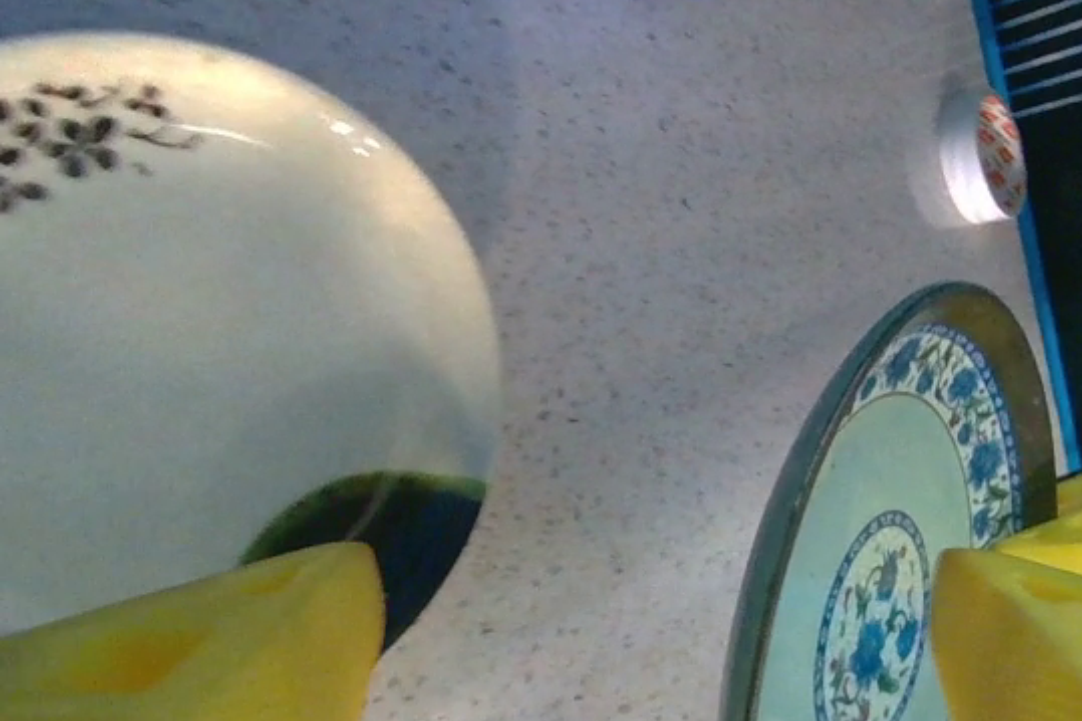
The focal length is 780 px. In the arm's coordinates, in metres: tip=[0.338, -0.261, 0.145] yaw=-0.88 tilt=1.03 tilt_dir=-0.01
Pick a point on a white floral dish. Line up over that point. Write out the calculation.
White floral dish: pixel (201, 324)
Where the gripper would land: (244, 537)
Error right in the image ≈ -0.016 m
Error up in the image ≈ 0.048 m
Image right, in the arm's axes = (cos(yaw), sin(yaw)) = (cos(-0.88), sin(-0.88)) = (0.637, -0.771)
Image up, in the arm's axes = (-sin(yaw), cos(yaw)) = (0.771, 0.637)
Move = error right · image right + error up · image up = -0.016 · (0.637, -0.771) + 0.048 · (0.771, 0.637) = (0.027, 0.043) m
Target = tip + move = (0.338, -0.261) + (0.027, 0.043) = (0.365, -0.218) m
Distance to move = √(0.027² + 0.043²) = 0.051 m
Already lined up (within 0.02 m)? 0.051 ≥ 0.02, so no
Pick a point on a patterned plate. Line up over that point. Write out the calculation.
Patterned plate: pixel (884, 565)
Where the gripper would land: (244, 537)
Error right in the image ≈ 0.106 m
Error up in the image ≈ -0.005 m
Image right, in the arm's axes = (cos(yaw), sin(yaw)) = (cos(-0.88), sin(-0.88)) = (0.637, -0.771)
Image up, in the arm's axes = (-sin(yaw), cos(yaw)) = (0.771, 0.637)
Move = error right · image right + error up · image up = 0.106 · (0.637, -0.771) + (-0.005) · (0.771, 0.637) = (0.064, -0.085) m
Target = tip + move = (0.338, -0.261) + (0.064, -0.085) = (0.402, -0.346) m
Distance to move = √(0.064² + (-0.085)²) = 0.106 m
Already lined up (within 0.02 m)? 0.106 ≥ 0.02, so no
